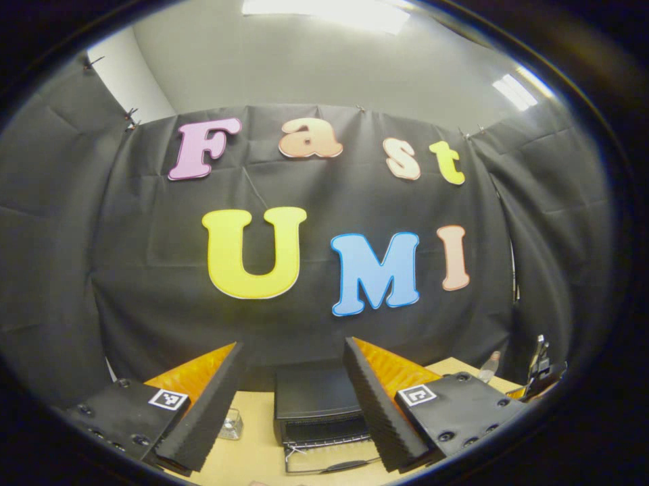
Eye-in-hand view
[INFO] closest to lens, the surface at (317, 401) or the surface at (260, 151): the surface at (317, 401)
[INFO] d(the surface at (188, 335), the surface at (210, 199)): 554 millimeters
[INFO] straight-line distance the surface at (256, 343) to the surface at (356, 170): 804 millimeters
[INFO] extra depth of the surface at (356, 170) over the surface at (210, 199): 133 millimeters
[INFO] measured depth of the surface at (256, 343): 619 millimeters
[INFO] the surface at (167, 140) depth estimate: 655 millimeters
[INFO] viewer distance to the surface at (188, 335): 566 millimeters
